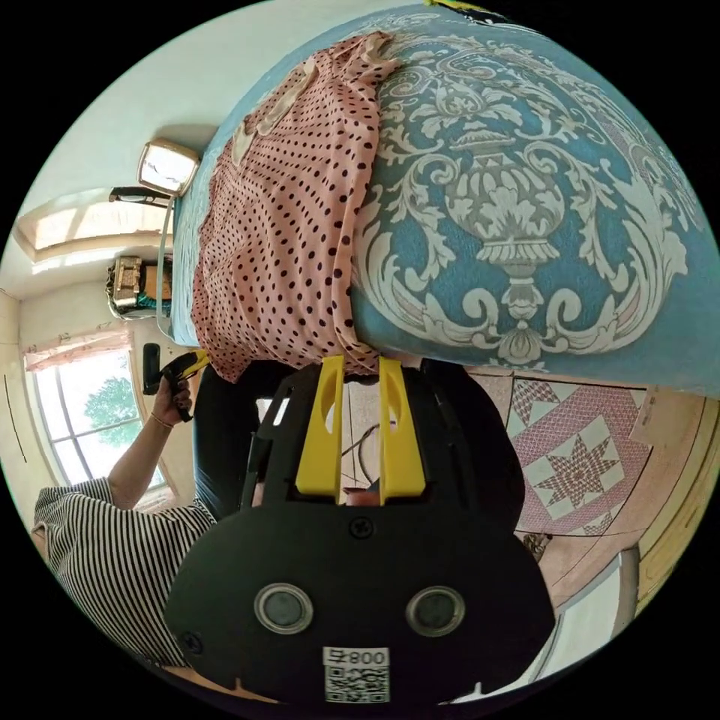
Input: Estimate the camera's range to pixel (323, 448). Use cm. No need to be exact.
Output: 7 cm
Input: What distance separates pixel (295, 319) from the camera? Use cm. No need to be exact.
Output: 21 cm
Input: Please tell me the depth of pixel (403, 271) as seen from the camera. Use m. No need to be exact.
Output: 0.13 m
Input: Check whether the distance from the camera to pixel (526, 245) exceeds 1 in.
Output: yes
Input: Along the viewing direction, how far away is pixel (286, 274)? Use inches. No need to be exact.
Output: 8 in
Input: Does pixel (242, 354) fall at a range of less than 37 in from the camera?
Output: yes
